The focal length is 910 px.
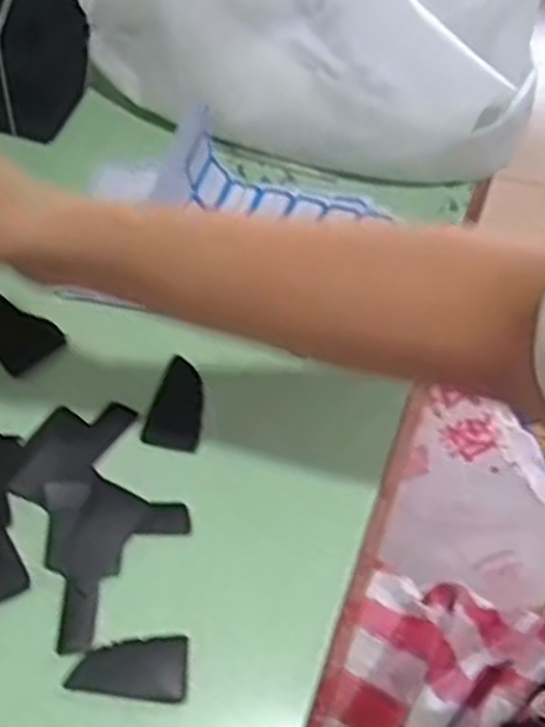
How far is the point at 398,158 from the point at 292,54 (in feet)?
0.343

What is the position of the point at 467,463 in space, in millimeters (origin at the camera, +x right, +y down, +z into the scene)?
(194, 102, 941)

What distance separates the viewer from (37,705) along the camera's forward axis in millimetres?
467

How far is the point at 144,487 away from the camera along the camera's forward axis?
536 mm

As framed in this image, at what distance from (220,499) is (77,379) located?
124 millimetres

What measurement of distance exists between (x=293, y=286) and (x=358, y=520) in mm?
167

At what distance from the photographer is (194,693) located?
0.478 metres

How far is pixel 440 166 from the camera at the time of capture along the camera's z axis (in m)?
0.670

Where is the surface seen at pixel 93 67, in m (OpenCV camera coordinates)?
(-0.138, -0.225, 0.691)

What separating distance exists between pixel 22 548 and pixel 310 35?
38.7 centimetres

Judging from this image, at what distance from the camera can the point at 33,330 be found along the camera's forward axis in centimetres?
59.3

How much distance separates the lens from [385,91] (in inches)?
25.29

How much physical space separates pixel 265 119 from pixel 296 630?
36.3 cm

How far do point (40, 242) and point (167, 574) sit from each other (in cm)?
20.7

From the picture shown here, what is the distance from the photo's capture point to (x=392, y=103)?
647mm

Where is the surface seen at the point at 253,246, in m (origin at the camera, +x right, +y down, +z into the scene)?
(-0.010, -0.052, 0.414)

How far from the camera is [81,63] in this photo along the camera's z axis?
2.240 ft

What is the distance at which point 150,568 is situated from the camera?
1.681 feet
